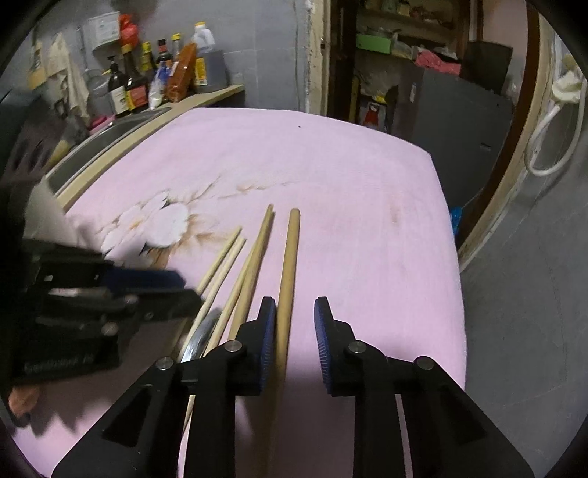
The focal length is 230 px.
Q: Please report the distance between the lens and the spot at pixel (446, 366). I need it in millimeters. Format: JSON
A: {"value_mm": 97}
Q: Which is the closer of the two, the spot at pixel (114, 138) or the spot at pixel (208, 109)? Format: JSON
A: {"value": "spot at pixel (208, 109)"}
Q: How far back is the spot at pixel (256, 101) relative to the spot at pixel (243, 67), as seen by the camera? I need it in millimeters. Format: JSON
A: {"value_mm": 89}
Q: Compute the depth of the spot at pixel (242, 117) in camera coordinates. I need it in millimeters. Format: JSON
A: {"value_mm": 324}
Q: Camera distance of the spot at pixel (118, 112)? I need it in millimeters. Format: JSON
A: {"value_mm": 520}
